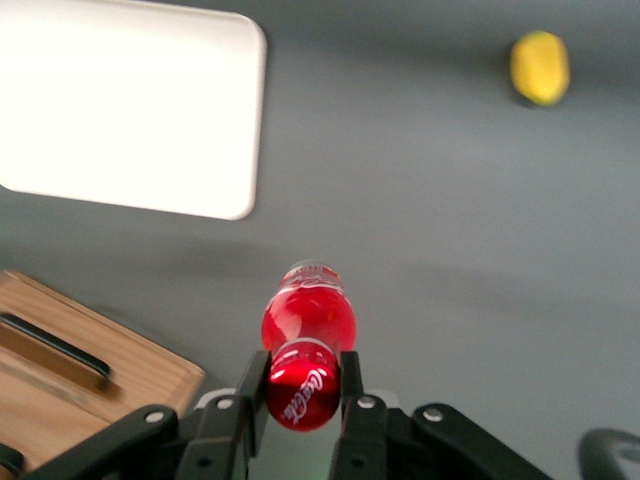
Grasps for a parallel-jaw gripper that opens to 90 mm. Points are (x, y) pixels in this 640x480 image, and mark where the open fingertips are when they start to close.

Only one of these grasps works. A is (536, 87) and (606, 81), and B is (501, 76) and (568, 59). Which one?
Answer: B

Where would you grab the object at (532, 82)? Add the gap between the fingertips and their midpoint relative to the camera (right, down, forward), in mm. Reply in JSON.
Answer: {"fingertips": [[501, 80], [569, 61]], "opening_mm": 86, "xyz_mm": [270, -218, 489]}

